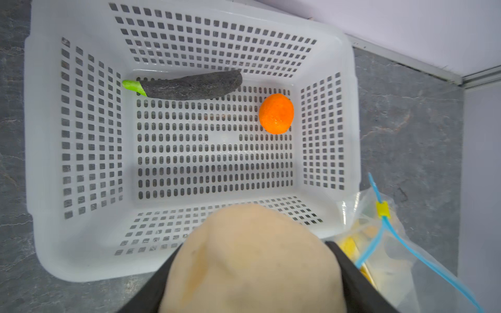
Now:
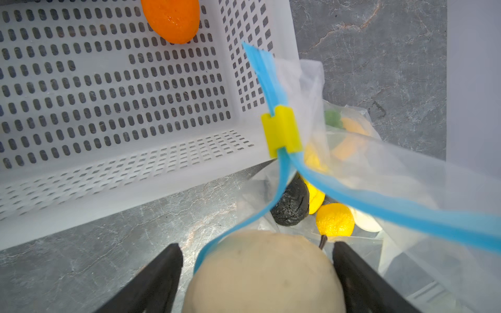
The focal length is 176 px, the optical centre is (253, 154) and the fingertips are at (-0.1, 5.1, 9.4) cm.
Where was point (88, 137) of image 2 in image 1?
[203, 184]
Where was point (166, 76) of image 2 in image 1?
[258, 151]
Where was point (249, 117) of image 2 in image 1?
[309, 190]
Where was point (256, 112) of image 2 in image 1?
[317, 190]
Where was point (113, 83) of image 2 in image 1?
[226, 151]
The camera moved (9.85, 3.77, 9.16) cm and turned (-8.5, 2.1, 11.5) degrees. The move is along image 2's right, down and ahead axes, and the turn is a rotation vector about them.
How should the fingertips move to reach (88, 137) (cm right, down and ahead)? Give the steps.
Same point in image 1: (203, 184)
Lens distortion: small
Without the rotation = (203, 184) rotated by (8.5, -2.1, -11.5) degrees = (201, 168)
Shift in x = 201 - 88 = 113 px
Pixels from centre = 201 - 253 = -52 px
Depth = (focal length · move right - pixels from centre · move ahead) / shift = (176 · 9.85 - (-52) · 9.16) / 113 = (1733.6 - (-476.32)) / 113 = 2209.92 / 113 = 19.6 cm
Right of the camera ≈ -18.5 cm
Down from the camera ≈ -1.7 cm
From the fingertips = (right, down, depth) - fingertips = (-18.5, -1.7, 19.6) - (-0.1, 5.1, 9.4) = (-18.4, -6.8, 10.2) cm
Is that point where the fingertips would close? no
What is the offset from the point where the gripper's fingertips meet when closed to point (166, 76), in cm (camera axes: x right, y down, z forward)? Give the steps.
Same point in image 1: (258, 151)
Lens distortion: small
Without the rotation = (258, 151) rotated by (8.5, -2.1, -11.5) degrees = (248, 124)
Shift in x = 248 - 166 = 82 px
Pixels from centre = 248 - 253 = -5 px
Depth = (focal length · move right - pixels from centre · move ahead) / shift = (176 · 9.85 - (-5) · 9.16) / 82 = (1733.6 - (-45.8)) / 82 = 1779.4 / 82 = 21.7 cm
Right of the camera ≈ -10.7 cm
Down from the camera ≈ -8.9 cm
From the fingertips = (right, down, depth) - fingertips = (-10.7, -8.9, 21.7) - (-0.1, 5.1, 9.4) = (-10.6, -14.0, 12.3) cm
Is that point where the fingertips would close? no
